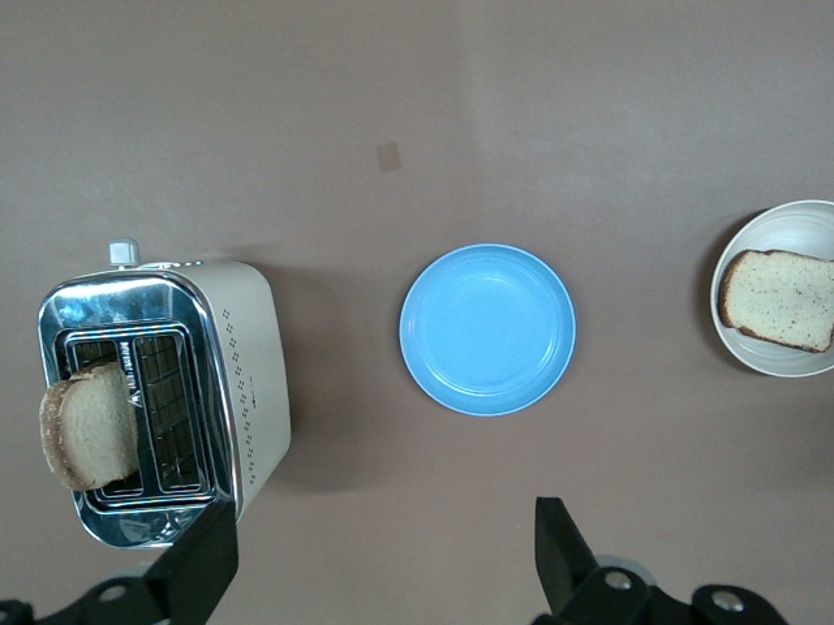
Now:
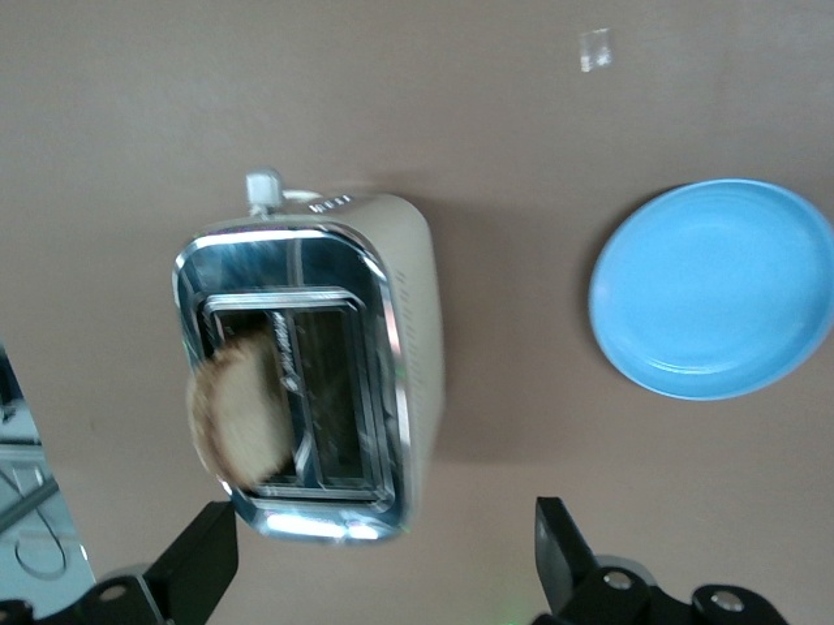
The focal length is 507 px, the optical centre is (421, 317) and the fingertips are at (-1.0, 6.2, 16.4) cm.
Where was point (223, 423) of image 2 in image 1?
[70, 430]
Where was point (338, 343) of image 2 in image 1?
[174, 364]
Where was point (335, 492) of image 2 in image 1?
[173, 497]
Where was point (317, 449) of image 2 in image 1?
[159, 459]
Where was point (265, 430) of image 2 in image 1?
[112, 441]
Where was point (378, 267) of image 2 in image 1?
[203, 303]
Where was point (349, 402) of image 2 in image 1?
[184, 415]
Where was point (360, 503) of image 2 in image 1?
[195, 505]
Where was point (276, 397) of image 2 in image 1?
[124, 415]
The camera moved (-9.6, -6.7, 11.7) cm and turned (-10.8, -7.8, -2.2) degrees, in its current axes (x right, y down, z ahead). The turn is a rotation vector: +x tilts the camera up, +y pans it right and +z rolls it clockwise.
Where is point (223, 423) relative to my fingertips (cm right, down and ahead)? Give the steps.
Same point in image 1: (70, 430)
Lens distortion: small
With the camera's turn undone = (70, 430) rotated by (10.8, 7.8, 2.2) degrees = (168, 317)
Parallax in y = 317 - 423 = -106 px
Pixels from centre = 317 - 317 = 0 px
Depth = (focal length × move down - pixels from centre × move ahead) / parallax = (507 × (-6.7) - 0 × 11.7) / (-106) = (-3396.9 - 0) / (-106) = -3396.9 / (-106) = 32.0 cm
Right of the camera = (x - centre x) × depth / focal length = (223 - 421) × 32.0 / 507 = -12.5 cm
Down from the camera = (y - centre y) × depth / focal length = (423 - 317) × 32.0 / 507 = 6.7 cm
From the fingertips = (right, down, depth) - fingertips = (-12.5, 6.7, 32.0) - (-1.0, 6.2, 16.4) = (-11.5, 0.5, 15.6) cm
Would closing now pinch that exact spot? no
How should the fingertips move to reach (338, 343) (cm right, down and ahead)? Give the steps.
Same point in image 1: (174, 364)
Lens distortion: small
With the camera's turn undone = (174, 364) rotated by (10.8, 7.8, 2.2) degrees = (255, 260)
Parallax in x = 255 - 338 = -83 px
Pixels from centre = 255 - 421 = -166 px
Depth = (focal length × move right - pixels from centre × move ahead) / parallax = (507 × (-9.6) - (-166) × 11.7) / (-83) = (-4867.2 - (-1942.2)) / (-83) = -2925 / (-83) = 35.2 cm
Right of the camera = (x - centre x) × depth / focal length = (338 - 421) × 35.2 / 507 = -5.8 cm
Down from the camera = (y - centre y) × depth / focal length = (343 - 317) × 35.2 / 507 = 1.8 cm
From the fingertips = (right, down, depth) - fingertips = (-5.8, 1.8, 35.2) - (-1.0, 6.2, 16.4) = (-4.8, -4.4, 18.8) cm
Would closing now pinch that exact spot? no
